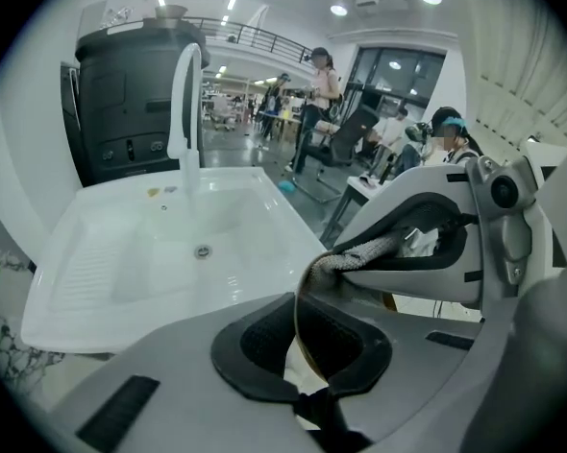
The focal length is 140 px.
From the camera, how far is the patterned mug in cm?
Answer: I don't see any patterned mug in this image.
At which pixel can you see a curved white tap, and how far away, in cm?
Answer: (187,122), 46.2 cm
Please estimate how far the spot at (316,269) lies from the spot at (220,114). (Unit: cm)
Answer: Straight line: 470.4 cm.
For this image, determine the depth of the spot at (367,256). (Unit: cm)
Answer: Roughly 8.4 cm.
